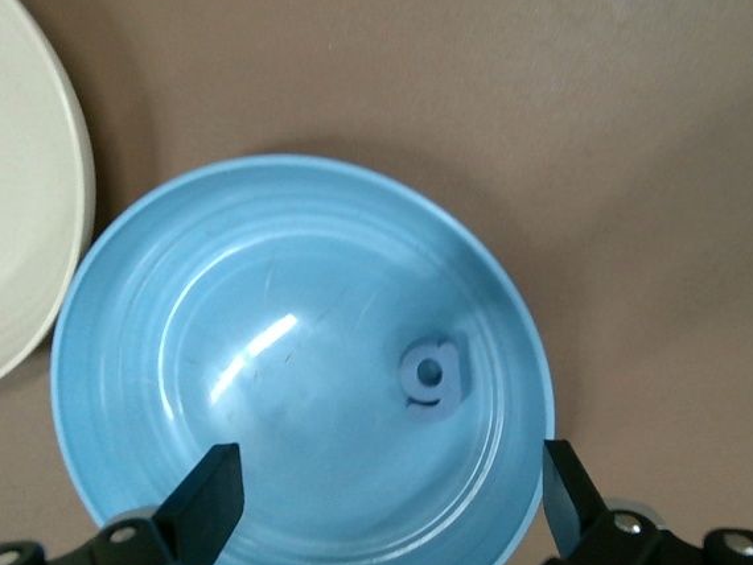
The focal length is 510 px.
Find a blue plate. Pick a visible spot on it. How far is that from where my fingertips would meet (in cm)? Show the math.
Where the fingertips would meet: pixel (391, 450), depth ≈ 16.4 cm
Blue plate: pixel (239, 301), depth ≈ 21.5 cm
Ahead = object depth - fingertip depth = 21.5 - 16.4 = 5.1 cm
Right of the fingertips ≈ -6.8 cm
Down from the fingertips ≈ -4.4 cm
Total distance = sqrt(ahead^2 + right^2 + down^2) = sqrt(5.1^2 + (-6.8)^2 + (-4.4)^2) = 9.6 cm
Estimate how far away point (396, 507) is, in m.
0.220
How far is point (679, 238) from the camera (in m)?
0.195
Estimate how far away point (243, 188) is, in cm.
19.3
